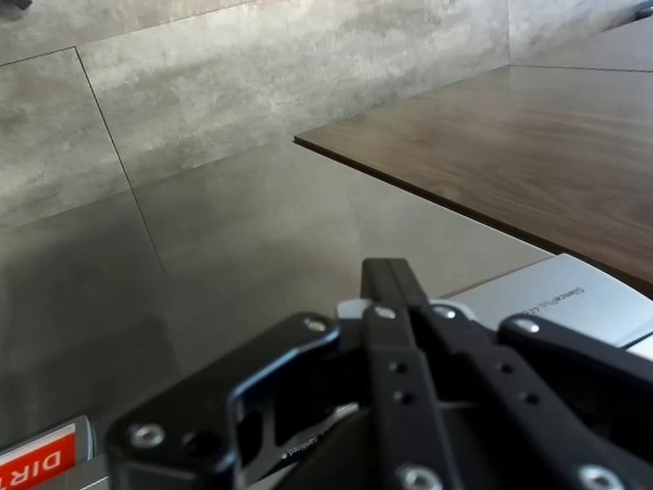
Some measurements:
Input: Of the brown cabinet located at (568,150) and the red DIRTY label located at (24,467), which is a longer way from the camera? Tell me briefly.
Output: The brown cabinet is deeper.
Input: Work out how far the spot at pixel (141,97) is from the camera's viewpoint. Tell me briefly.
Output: Approximately 94.1 centimetres.
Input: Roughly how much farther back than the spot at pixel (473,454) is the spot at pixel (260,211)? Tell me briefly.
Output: About 52.2 centimetres.
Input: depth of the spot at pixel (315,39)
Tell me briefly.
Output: I'd say 106.0 centimetres.
